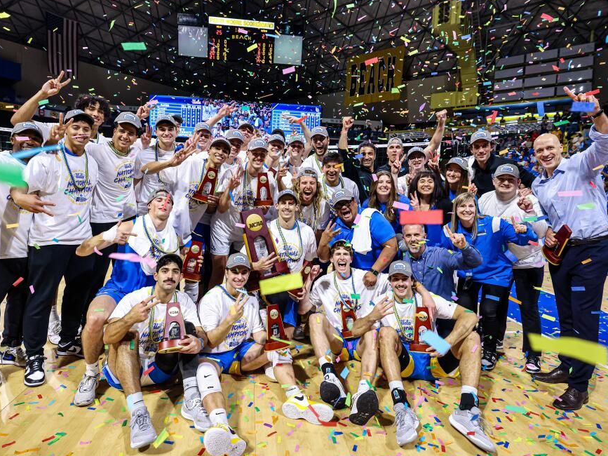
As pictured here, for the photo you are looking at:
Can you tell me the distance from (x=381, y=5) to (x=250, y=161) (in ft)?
49.3

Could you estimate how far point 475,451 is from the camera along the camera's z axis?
2.34 m

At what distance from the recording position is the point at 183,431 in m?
2.37

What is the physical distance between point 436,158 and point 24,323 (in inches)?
177

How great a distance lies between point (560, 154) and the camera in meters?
3.22

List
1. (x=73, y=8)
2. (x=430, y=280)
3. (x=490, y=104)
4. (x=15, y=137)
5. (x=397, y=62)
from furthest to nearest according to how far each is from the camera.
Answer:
1. (x=490, y=104)
2. (x=73, y=8)
3. (x=397, y=62)
4. (x=430, y=280)
5. (x=15, y=137)

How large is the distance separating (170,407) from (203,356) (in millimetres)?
389

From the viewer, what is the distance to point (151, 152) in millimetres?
3832

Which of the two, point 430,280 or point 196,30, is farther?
point 196,30

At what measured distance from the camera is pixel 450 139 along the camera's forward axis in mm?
17140

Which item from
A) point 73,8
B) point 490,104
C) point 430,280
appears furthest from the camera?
point 490,104

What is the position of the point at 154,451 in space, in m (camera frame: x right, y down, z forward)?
(-0.84, 1.25, 2.18)

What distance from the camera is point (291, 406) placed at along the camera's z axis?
2568mm

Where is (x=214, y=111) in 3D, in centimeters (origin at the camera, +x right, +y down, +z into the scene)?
(-347, -445, 1505)

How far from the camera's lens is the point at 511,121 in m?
18.0

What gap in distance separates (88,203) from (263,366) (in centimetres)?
193

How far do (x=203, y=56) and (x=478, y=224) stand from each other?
45.3ft

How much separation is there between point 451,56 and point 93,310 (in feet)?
65.8

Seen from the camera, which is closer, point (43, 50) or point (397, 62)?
point (397, 62)

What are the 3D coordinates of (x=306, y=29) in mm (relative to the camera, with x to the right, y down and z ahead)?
(95, -8921, 17810)

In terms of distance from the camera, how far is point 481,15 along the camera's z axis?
15.7 metres

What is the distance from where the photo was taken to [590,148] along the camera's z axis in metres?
2.93
